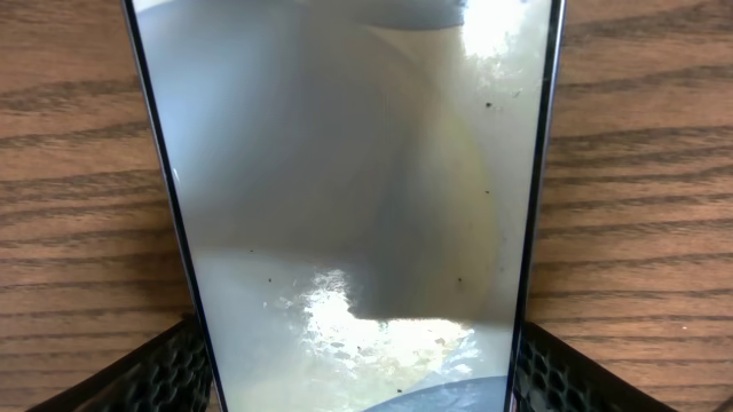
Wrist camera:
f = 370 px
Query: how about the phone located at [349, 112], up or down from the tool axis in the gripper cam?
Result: Up.
